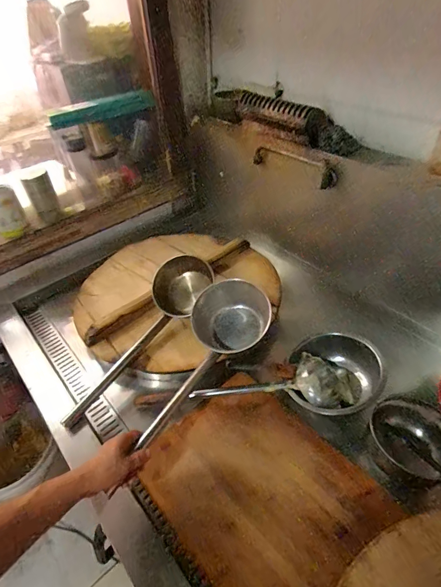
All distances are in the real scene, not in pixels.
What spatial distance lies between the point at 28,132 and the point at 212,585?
2702 mm

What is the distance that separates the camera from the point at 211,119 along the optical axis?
123.7 centimetres

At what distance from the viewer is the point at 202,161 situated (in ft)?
4.33

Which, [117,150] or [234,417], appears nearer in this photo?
[234,417]

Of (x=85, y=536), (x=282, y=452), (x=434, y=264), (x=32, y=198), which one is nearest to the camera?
(x=282, y=452)

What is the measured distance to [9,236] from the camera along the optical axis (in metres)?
1.13

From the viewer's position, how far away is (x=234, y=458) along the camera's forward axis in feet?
2.32

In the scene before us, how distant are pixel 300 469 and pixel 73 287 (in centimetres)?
91.7

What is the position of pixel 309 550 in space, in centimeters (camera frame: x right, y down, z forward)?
(14.7, 42.9, 58.4)

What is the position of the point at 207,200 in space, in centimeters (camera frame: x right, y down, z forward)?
(-5.0, -35.5, 133.2)

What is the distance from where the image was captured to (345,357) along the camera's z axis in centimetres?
84.6

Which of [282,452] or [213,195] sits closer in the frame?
[282,452]

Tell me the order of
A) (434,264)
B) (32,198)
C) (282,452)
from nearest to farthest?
(282,452) → (434,264) → (32,198)

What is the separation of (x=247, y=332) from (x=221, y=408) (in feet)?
0.68

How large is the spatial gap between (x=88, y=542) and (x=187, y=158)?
57.48 inches

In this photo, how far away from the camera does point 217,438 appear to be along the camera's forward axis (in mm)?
732

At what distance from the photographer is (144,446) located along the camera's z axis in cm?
61.1

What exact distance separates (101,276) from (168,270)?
24.2 centimetres

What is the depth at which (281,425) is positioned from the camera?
28.54 inches

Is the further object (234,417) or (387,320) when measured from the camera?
(387,320)

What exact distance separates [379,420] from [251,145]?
0.81m

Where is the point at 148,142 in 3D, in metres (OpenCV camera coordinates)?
(-0.259, -0.545, 1.264)

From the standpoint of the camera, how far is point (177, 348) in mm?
862
